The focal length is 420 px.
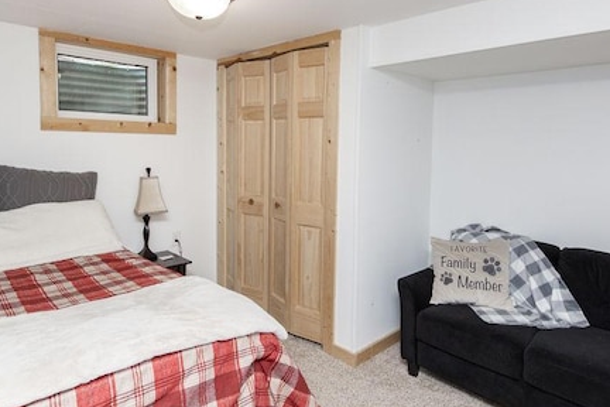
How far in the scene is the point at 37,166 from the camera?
2817 mm

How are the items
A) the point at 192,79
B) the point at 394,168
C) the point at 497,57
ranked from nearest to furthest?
1. the point at 497,57
2. the point at 394,168
3. the point at 192,79

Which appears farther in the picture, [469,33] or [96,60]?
[96,60]

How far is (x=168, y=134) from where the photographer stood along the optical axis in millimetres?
3410

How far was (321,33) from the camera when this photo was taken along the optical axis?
8.87ft

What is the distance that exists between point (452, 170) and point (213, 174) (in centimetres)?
199

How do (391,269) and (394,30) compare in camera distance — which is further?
(391,269)

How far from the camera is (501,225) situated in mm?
2926

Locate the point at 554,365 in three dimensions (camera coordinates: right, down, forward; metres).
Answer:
(1.16, 0.75, 2.04)

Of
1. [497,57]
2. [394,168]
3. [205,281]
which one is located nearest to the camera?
[205,281]

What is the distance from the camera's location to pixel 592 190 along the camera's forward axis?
251cm

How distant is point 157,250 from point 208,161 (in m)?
0.85

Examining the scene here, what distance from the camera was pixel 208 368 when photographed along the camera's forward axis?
1511 millimetres

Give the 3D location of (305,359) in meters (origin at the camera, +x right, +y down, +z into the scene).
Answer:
(0.00, 1.01, 2.87)

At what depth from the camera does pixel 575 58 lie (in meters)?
2.27

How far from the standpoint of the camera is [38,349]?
4.26 ft

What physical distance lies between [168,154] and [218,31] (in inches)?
45.9

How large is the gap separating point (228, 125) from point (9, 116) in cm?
151

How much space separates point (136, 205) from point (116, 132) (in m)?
0.57

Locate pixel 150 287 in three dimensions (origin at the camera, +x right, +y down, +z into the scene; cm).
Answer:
(-67, 36, 187)

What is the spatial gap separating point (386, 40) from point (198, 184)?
200cm

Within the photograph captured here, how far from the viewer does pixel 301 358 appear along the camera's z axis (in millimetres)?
2885
